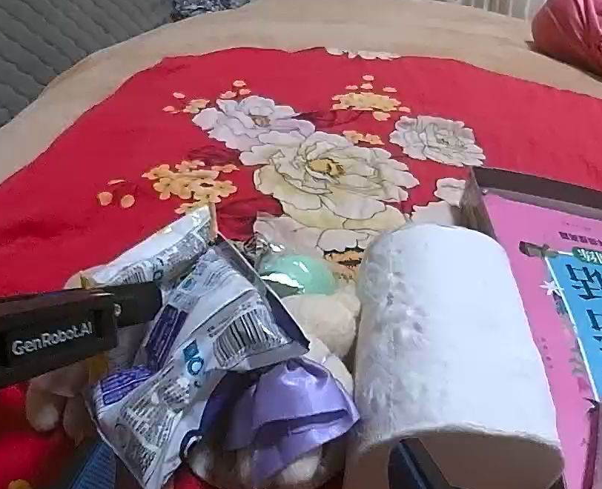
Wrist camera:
- Distance between the purple-dressed plush seen at (285, 424) and the toilet roll seen at (440, 350) please
- Around 64 mm
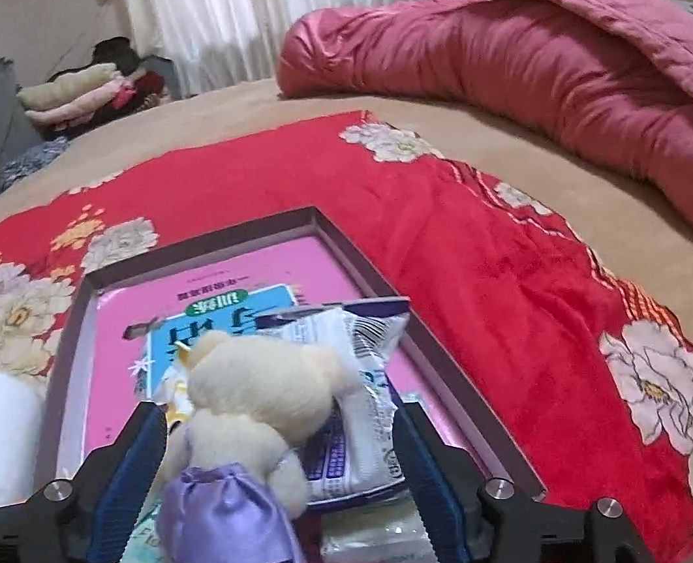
- Distance between point (398, 259) and point (349, 169) please
- Around 236 mm
